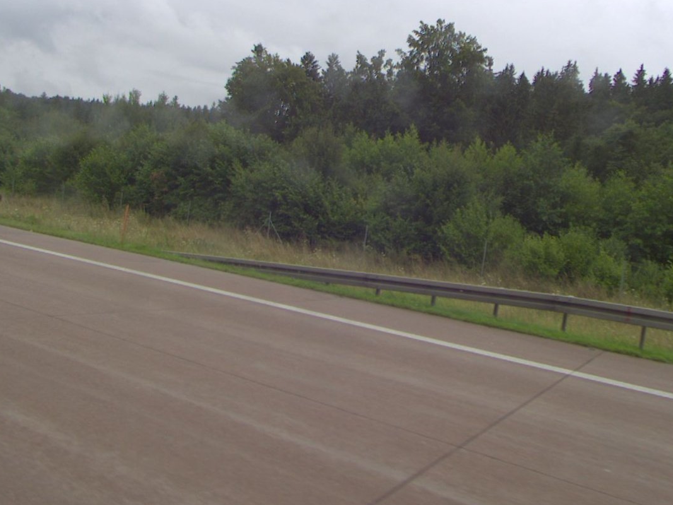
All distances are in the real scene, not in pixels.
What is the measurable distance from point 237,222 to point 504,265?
50.4ft

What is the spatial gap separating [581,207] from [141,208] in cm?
2534

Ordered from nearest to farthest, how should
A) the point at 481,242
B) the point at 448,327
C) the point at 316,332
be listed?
the point at 316,332 < the point at 448,327 < the point at 481,242

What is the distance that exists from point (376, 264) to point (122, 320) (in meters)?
18.6

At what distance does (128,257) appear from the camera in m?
15.3

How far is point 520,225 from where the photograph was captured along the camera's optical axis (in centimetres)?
3128

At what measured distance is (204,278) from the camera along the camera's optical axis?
42.8 ft

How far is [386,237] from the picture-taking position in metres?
28.5

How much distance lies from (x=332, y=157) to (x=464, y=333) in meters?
22.9

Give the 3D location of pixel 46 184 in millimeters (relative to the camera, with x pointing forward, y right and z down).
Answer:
(45024, -20798, -4739)

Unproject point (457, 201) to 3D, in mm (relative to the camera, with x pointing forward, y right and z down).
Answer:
(27780, 5440, -2197)

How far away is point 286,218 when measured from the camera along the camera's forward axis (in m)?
30.4

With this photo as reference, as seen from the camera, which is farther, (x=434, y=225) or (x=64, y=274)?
(x=434, y=225)

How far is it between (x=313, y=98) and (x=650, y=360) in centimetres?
6966

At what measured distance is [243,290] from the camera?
1192cm

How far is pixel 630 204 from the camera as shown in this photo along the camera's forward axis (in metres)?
31.7

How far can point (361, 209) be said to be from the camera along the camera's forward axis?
31821 mm

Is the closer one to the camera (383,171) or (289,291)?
(289,291)

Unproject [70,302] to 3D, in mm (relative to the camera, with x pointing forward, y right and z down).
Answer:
(8288, -3484, 622)

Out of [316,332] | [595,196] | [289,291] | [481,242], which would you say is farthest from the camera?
[595,196]

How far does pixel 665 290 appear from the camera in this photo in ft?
83.7

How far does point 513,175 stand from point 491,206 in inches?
140
